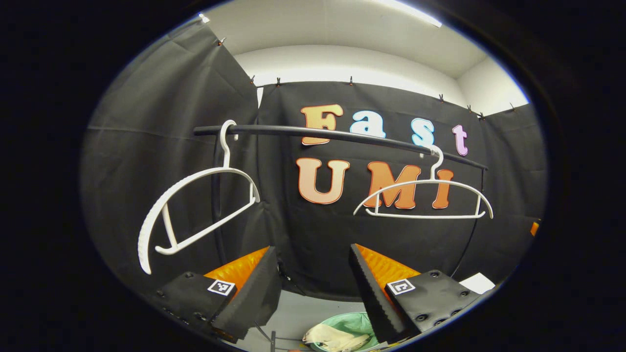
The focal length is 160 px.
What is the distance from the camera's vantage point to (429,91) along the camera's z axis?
0.967 meters

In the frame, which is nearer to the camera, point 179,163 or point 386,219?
point 179,163

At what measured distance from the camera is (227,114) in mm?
711

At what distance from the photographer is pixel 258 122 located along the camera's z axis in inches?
42.03

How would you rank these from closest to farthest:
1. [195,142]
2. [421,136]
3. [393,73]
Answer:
[195,142]
[421,136]
[393,73]

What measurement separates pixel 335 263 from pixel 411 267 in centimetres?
67.9

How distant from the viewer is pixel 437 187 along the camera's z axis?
90.3 cm

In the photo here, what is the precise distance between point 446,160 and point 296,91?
135.4 cm

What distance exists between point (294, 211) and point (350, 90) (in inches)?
45.73

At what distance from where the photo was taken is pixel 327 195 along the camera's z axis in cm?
104.0

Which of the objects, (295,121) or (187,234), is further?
(295,121)

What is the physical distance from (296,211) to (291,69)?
143.6 centimetres

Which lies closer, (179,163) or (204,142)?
(179,163)

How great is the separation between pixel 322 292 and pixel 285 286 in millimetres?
369

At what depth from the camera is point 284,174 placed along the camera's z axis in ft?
3.680

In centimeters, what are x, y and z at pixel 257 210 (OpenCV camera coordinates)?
(-38.6, 25.8, 102.2)

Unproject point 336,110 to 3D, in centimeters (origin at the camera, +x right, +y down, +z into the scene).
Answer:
(17.4, -56.1, 103.5)

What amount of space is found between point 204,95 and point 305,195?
0.930 metres

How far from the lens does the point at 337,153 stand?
1020 mm

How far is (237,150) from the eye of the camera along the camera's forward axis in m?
0.833

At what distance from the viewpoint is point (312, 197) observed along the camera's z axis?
41.86 inches

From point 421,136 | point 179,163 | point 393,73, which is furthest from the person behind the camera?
point 393,73

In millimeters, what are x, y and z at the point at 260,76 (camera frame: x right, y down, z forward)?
(-476, -1076, 1095)
